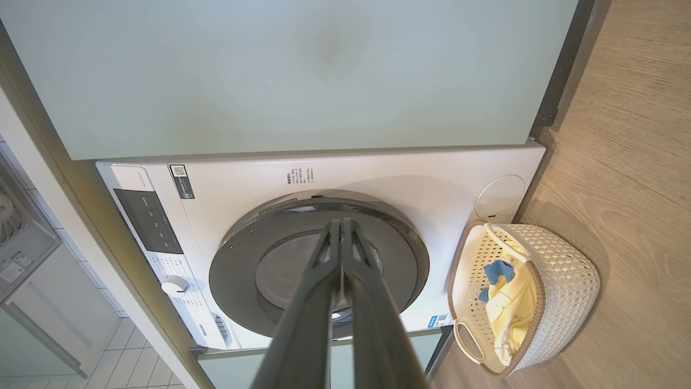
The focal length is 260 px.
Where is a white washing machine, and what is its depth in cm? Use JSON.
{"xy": [227, 215], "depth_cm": 48.6}
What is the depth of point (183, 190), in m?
0.446
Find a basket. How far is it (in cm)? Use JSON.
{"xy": [562, 270], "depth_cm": 40.6}
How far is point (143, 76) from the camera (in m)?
0.347
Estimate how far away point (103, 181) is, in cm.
44.9
